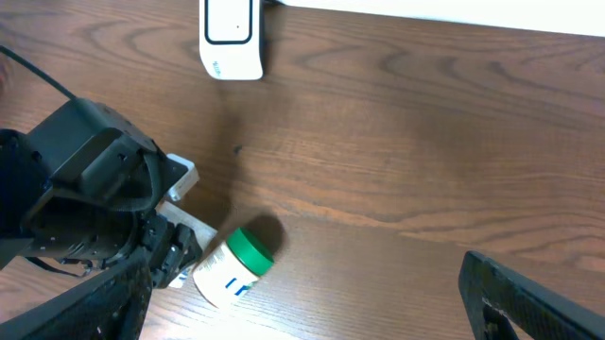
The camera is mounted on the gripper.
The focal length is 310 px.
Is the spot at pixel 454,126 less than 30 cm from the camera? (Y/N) N
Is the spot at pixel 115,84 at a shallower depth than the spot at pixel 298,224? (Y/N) N
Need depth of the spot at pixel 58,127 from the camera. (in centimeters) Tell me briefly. About 20.8 cm.
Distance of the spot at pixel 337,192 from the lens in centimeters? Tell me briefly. The depth is 44.2 cm.
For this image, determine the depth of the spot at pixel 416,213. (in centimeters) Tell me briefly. Maybe 42.5 cm.
